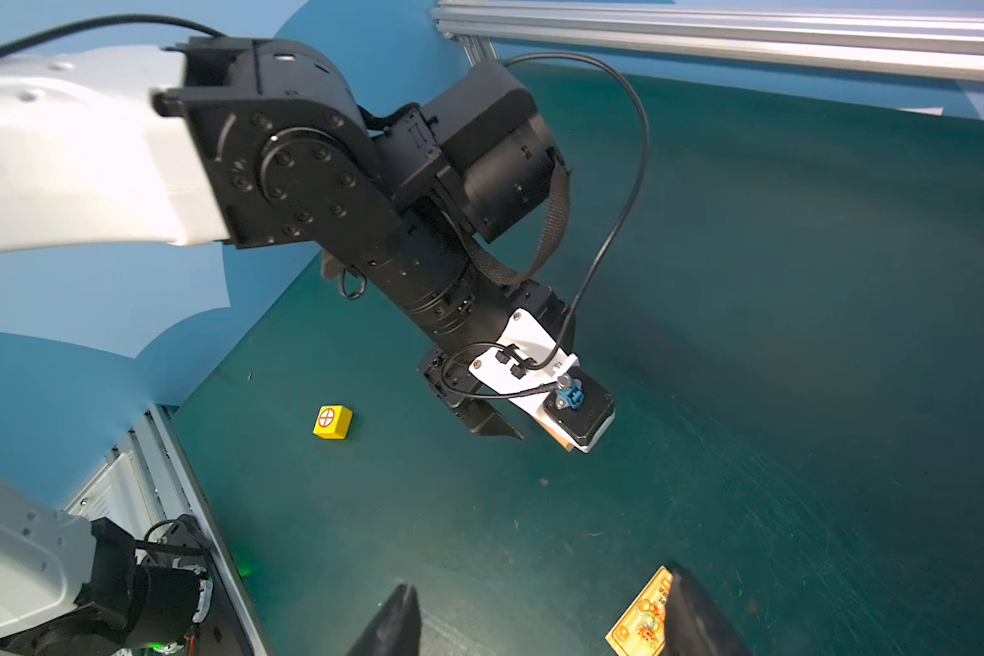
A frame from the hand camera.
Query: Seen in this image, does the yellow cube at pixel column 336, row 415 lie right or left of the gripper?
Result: Left.
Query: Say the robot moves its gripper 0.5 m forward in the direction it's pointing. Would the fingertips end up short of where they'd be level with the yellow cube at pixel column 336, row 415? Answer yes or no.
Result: No.
